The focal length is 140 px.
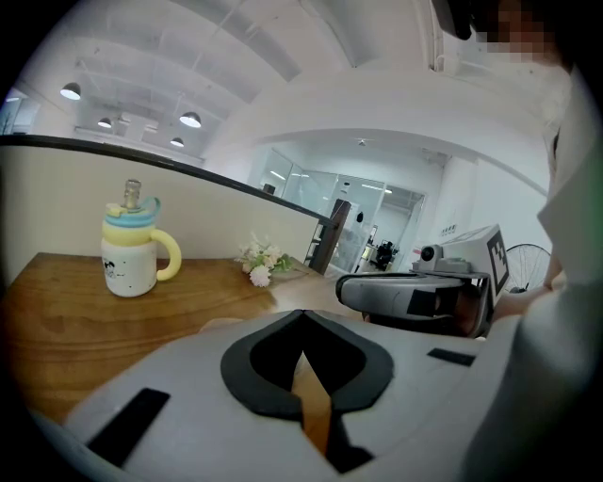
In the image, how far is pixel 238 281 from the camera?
0.39 meters

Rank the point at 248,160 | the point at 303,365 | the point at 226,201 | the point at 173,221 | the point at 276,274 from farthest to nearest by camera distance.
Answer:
the point at 248,160, the point at 276,274, the point at 226,201, the point at 173,221, the point at 303,365

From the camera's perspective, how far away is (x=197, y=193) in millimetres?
363

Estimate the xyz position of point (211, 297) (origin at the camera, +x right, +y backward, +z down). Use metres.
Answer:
(-0.210, -0.283, 0.130)

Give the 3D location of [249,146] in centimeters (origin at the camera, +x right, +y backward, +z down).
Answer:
(-122.2, -279.3, -216.8)

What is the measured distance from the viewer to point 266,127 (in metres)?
2.23

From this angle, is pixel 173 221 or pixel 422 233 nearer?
pixel 173 221

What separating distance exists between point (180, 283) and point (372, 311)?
1.287 ft

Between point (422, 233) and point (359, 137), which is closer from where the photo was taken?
point (359, 137)

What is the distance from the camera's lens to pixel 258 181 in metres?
3.07

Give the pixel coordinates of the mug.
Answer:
(132, 255)

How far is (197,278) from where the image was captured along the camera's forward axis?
322 millimetres

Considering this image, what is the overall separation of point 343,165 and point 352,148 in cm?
48.4

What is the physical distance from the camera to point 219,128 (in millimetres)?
3420

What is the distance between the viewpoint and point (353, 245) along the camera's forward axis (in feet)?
10.58

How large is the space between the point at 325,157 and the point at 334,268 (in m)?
2.92

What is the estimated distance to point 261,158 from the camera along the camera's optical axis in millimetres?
2935

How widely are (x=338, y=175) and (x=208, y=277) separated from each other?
3760 mm
